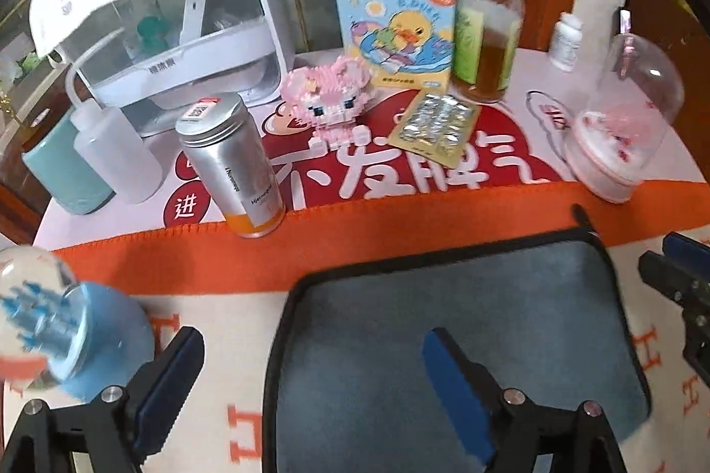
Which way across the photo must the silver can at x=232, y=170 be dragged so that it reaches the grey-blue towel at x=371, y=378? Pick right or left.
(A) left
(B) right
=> B
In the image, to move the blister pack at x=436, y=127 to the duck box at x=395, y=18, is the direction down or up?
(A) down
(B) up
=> B
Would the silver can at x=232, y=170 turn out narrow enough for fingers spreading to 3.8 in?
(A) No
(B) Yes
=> B
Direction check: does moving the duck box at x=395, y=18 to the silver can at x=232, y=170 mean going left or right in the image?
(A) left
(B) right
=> A
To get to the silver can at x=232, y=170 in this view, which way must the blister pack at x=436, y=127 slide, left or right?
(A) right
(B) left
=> B
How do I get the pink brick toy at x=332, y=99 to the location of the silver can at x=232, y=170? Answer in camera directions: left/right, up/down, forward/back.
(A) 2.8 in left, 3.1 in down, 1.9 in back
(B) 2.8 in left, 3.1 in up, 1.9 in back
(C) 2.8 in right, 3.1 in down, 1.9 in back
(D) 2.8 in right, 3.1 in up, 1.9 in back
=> A
